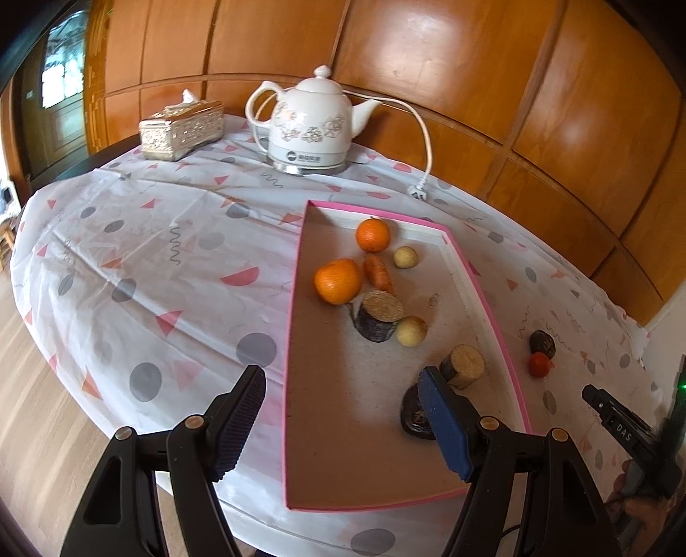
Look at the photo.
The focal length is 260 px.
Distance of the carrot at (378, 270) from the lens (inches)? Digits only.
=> 9.9
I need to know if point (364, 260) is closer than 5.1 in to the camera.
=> no
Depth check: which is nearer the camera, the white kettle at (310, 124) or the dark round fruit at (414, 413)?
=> dark round fruit
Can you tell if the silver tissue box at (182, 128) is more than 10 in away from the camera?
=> yes
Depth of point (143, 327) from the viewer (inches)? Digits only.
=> 6.8
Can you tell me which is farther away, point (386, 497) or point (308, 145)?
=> point (308, 145)
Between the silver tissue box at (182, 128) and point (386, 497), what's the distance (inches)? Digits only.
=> 24.3
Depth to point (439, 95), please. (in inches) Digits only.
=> 14.4
